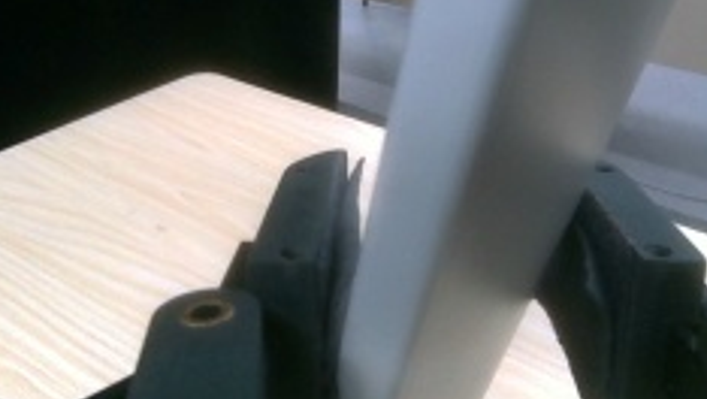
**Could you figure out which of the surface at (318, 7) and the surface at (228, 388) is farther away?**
the surface at (318, 7)

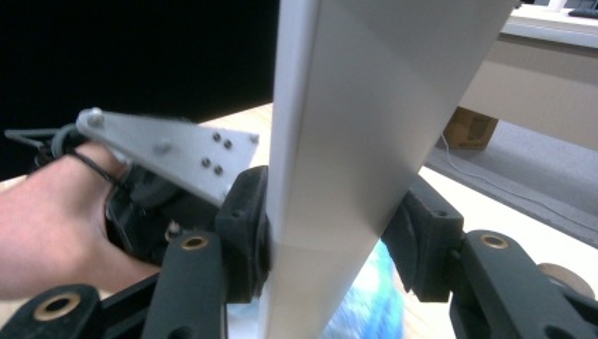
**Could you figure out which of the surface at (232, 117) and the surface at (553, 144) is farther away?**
the surface at (553, 144)

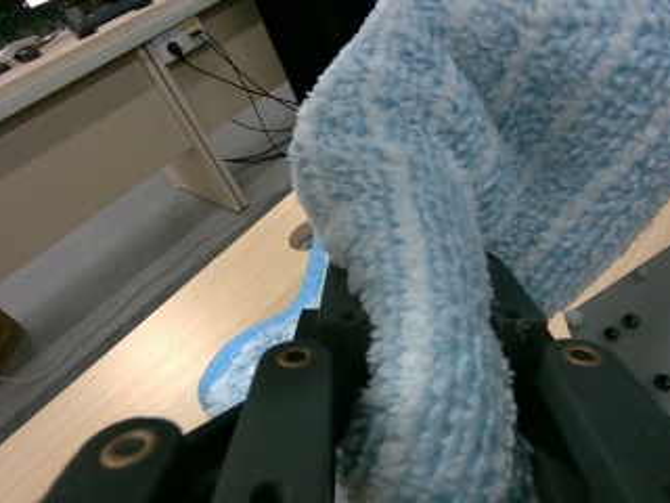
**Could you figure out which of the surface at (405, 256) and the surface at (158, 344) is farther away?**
the surface at (158, 344)

